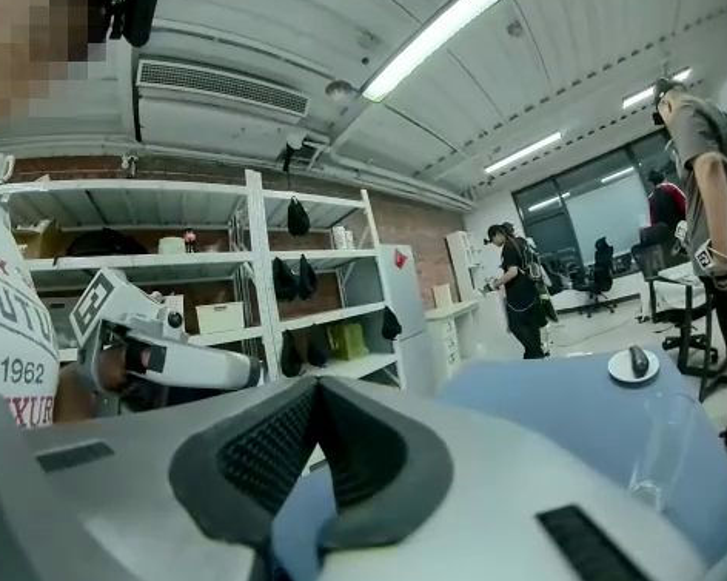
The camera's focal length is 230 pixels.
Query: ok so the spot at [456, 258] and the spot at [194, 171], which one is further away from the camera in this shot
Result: spot at [456, 258]
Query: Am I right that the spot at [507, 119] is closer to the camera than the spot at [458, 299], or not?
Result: Yes
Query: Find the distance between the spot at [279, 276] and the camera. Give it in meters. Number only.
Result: 1.24
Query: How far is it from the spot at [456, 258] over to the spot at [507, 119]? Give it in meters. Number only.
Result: 2.27
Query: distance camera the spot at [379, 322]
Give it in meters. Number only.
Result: 1.95
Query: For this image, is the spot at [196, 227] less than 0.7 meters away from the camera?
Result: No
